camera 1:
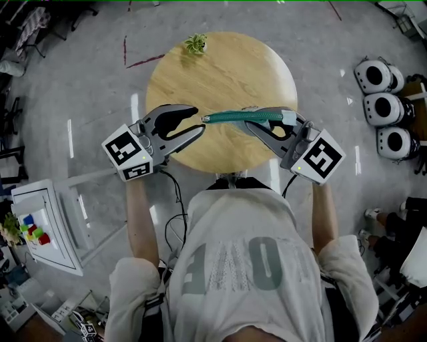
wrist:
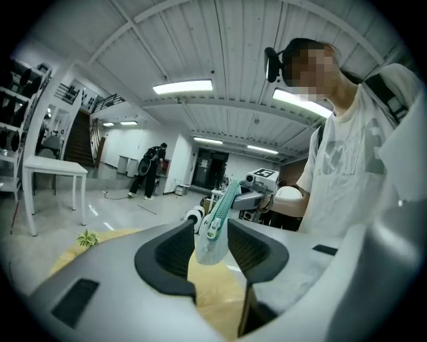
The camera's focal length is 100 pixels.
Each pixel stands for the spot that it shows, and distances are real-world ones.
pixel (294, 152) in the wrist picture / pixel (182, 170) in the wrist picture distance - 5.08 meters
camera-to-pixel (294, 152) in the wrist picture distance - 3.68 meters
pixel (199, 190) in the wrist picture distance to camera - 5.13 meters
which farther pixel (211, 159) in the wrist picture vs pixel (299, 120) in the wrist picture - pixel (211, 159) in the wrist picture
